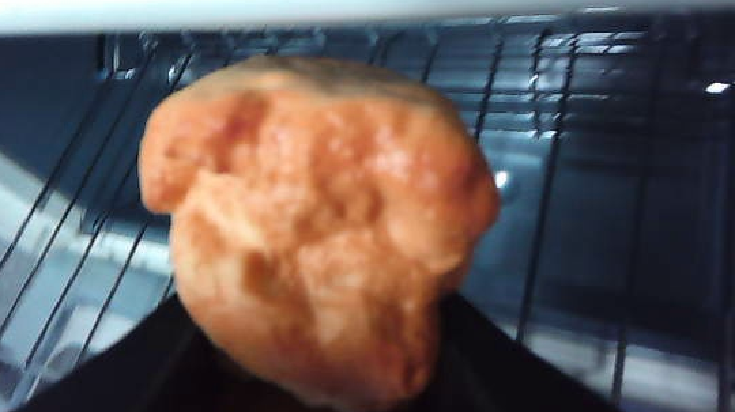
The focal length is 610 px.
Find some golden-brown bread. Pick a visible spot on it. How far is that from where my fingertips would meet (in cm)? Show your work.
Where the fingertips would meet: at (315, 267), depth ~ 12.3 cm
Golden-brown bread: at (324, 186), depth ~ 7.4 cm
Forward = object depth - fingertip depth = 7.4 - 12.3 = -4.9 cm
Right of the fingertips ~ 0.1 cm
Down from the fingertips ~ -2.2 cm
Straight-line distance = sqrt(forward**2 + right**2 + down**2) = sqrt((-4.9)**2 + 0.1**2 + (-2.2)**2) = 5.4 cm
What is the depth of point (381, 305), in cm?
7.4
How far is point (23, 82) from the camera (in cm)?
26.3
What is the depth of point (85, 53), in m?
0.29
